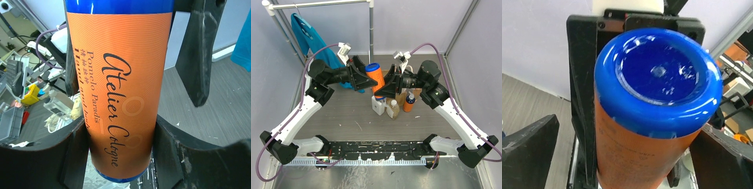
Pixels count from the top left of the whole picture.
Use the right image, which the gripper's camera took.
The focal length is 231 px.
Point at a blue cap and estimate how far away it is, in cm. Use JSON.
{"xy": [658, 78], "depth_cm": 9.3}
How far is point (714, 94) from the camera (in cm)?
8.7
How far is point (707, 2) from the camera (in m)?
0.69
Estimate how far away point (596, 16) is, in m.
0.18
